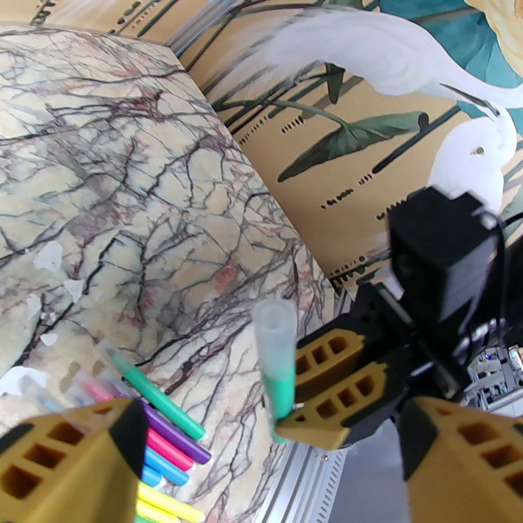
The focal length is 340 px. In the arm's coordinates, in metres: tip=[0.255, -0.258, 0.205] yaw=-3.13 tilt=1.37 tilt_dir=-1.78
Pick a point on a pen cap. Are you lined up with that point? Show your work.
Pen cap: pixel (274, 316)
Spot straight below the gripper: (62, 445)
Offset right in the picture ≈ 0.005 m
Offset up in the picture ≈ 0.034 m
Picture right, in the arm's axes = (cos(yaw), sin(yaw)) = (cos(-3.13), sin(-3.13)) = (-1.000, -0.012)
Picture up, in the arm's axes = (-sin(yaw), cos(yaw)) = (0.012, -1.000)
Move = offset right * picture right + offset up * picture up = 0.005 * (-1.000, -0.012) + 0.034 * (0.012, -1.000) = (-0.005, -0.034) m
New position = tip + move = (0.255, -0.258) + (-0.005, -0.034) = (0.250, -0.292) m
Length of the move = sqrt((-0.005)^2 + (-0.034)^2) = 0.034 m
Lined up (within 0.02 m)? 0.034 >= 0.02, so no
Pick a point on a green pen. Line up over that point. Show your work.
Green pen: pixel (113, 355)
Spot straight below the gripper: (62, 445)
Offset right in the picture ≈ 0.024 m
Offset up in the picture ≈ 0.092 m
Picture right, in the arm's axes = (cos(yaw), sin(yaw)) = (cos(-3.13), sin(-3.13)) = (-1.000, -0.012)
Picture up, in the arm's axes = (-sin(yaw), cos(yaw)) = (0.012, -1.000)
Move = offset right * picture right + offset up * picture up = 0.024 * (-1.000, -0.012) + 0.092 * (0.012, -1.000) = (-0.023, -0.092) m
New position = tip + move = (0.255, -0.258) + (-0.023, -0.092) = (0.232, -0.350) m
Length of the move = sqrt((-0.023)^2 + (-0.092)^2) = 0.095 m
Already lined up (within 0.02 m)? 0.095 >= 0.02, so no
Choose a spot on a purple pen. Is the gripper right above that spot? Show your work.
Purple pen: pixel (108, 378)
Spot straight below the gripper: (62, 445)
Offset right in the picture ≈ 0.027 m
Offset up in the picture ≈ 0.071 m
Picture right, in the arm's axes = (cos(yaw), sin(yaw)) = (cos(-3.13), sin(-3.13)) = (-1.000, -0.012)
Picture up, in the arm's axes = (-sin(yaw), cos(yaw)) = (0.012, -1.000)
Move = offset right * picture right + offset up * picture up = 0.027 * (-1.000, -0.012) + 0.071 * (0.012, -1.000) = (-0.026, -0.071) m
New position = tip + move = (0.255, -0.258) + (-0.026, -0.071) = (0.229, -0.329) m
Length of the move = sqrt((-0.026)^2 + (-0.071)^2) = 0.076 m
Lined up (within 0.02 m)? 0.076 >= 0.02, so no
